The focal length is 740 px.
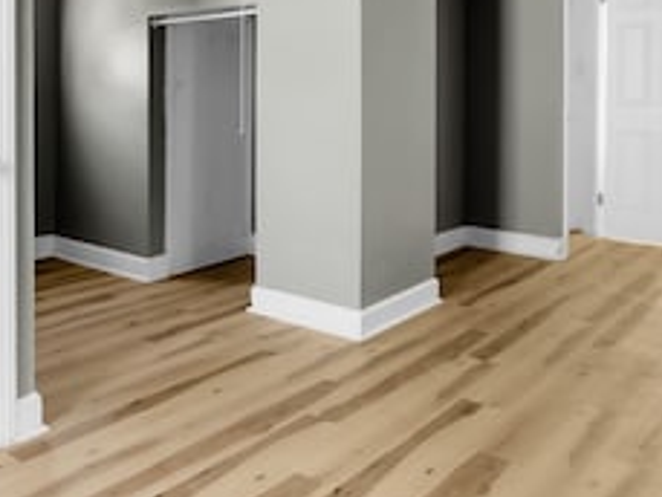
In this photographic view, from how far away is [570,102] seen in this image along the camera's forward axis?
232 inches

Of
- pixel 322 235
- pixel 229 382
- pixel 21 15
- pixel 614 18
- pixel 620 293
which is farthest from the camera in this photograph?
pixel 614 18

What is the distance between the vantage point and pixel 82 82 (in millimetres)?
5085

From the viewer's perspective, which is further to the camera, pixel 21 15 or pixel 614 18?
pixel 614 18

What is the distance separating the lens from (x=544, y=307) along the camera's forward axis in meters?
4.50

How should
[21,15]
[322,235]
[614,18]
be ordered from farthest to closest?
[614,18], [322,235], [21,15]

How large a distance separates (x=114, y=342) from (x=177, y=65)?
79.8 inches

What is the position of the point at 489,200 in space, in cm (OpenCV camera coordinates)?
(121, -42, 592)

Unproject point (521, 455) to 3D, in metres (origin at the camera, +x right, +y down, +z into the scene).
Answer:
(0.64, 0.67, 2.79)

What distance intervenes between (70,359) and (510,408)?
194cm

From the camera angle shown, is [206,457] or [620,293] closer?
[206,457]

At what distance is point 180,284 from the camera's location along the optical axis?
480cm

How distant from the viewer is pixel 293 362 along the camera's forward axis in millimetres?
3518

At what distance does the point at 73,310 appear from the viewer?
13.9 ft

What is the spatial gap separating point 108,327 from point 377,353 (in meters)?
1.41

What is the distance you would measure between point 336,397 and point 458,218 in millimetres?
3104

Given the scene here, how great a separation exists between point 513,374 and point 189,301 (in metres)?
1.88

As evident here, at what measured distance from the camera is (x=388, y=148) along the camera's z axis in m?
3.89

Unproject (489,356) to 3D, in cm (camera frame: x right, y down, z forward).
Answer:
(72, 47, 370)

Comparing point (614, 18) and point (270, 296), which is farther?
point (614, 18)

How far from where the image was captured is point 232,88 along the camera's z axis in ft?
17.3

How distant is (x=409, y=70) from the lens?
397cm

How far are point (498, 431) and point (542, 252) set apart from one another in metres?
2.99
